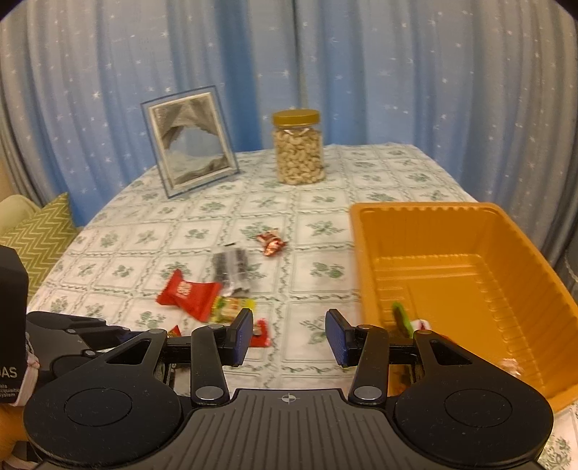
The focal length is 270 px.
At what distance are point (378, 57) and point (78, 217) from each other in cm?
135.7

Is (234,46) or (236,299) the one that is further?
(234,46)

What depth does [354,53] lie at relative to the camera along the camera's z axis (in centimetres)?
61.6

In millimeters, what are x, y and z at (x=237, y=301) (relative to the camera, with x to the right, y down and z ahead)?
(-52, 53, 275)

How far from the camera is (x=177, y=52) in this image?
0.614 metres

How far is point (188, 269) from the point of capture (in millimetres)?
347

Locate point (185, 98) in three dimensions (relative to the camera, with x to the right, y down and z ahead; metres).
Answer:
(-0.219, -0.324, 0.480)

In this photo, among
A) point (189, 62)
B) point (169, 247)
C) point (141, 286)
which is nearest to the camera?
point (141, 286)

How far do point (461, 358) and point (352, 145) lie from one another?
81.4 centimetres

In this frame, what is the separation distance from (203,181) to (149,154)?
46.0 cm

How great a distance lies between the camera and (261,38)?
1.810ft

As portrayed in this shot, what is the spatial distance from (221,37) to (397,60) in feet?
1.682

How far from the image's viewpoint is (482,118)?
628 mm

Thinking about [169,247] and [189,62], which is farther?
[189,62]

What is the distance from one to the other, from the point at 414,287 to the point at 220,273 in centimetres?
22.2

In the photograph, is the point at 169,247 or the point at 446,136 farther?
the point at 446,136

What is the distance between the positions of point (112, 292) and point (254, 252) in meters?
0.215

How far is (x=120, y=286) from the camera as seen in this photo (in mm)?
330

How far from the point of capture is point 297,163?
0.495 metres

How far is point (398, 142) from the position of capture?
72.1cm

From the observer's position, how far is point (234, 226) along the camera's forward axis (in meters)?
0.414

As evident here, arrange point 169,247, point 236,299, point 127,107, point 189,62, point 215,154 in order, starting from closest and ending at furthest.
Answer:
point 236,299 → point 169,247 → point 215,154 → point 189,62 → point 127,107

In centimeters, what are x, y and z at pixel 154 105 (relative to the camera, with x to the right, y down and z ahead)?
(-27.4, -29.8, 44.9)
